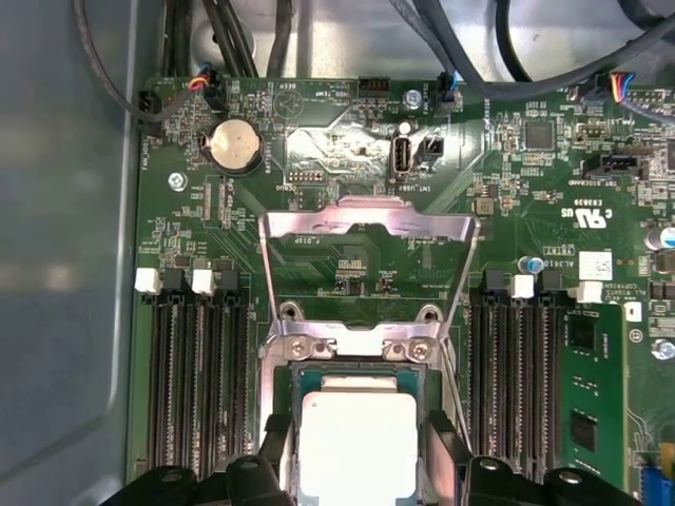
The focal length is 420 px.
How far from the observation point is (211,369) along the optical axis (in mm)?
162

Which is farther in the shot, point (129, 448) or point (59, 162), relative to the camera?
point (129, 448)

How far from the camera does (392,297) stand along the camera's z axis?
166 mm

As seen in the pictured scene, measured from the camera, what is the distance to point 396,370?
0.522ft

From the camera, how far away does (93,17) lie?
0.140 metres

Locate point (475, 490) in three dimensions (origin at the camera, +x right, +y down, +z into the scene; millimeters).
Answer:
(31, 52, 93)

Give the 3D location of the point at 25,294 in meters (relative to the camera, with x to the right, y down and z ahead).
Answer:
(-0.084, 0.010, 0.113)

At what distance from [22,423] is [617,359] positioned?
17.8 cm

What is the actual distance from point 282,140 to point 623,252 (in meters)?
0.145

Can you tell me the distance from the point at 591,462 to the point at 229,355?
13.5 cm

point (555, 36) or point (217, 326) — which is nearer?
point (217, 326)

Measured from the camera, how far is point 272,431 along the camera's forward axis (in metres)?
0.130

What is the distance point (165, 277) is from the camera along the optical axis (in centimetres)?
15.1

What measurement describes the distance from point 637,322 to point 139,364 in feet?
0.647

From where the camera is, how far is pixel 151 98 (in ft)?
0.529

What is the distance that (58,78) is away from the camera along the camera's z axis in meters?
0.124

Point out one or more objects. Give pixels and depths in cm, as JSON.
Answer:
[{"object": "cpu", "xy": [358, 445], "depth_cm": 15.1}, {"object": "cover", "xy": [364, 222], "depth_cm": 16.8}]
